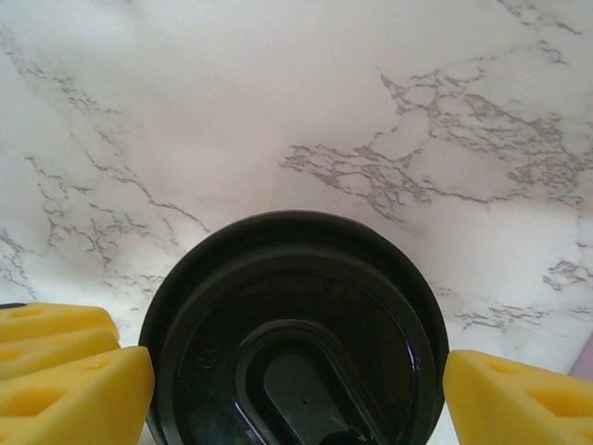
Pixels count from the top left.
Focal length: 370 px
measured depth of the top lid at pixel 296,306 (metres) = 0.103
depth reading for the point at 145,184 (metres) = 0.187
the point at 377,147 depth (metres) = 0.156
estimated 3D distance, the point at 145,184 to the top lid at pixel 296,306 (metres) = 0.123
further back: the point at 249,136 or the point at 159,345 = point at 249,136
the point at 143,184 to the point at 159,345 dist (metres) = 0.103
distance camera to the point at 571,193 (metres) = 0.138
